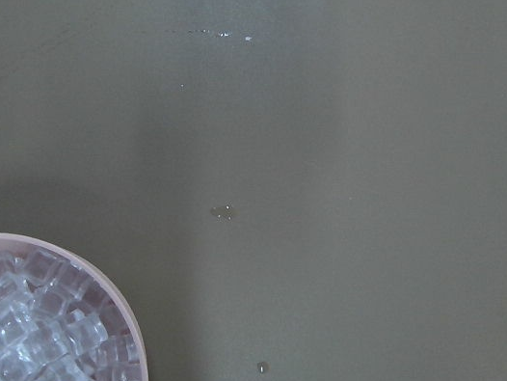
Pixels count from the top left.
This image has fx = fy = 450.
What width must the gripper clear to close on the ice at (86, 334), in centimeters? Digits only.
Answer: 2.5
Tell me how far into the scene the ice at (86, 334) sits, measured from the camera. Give it in centimeters. Digits only.
Answer: 32.1
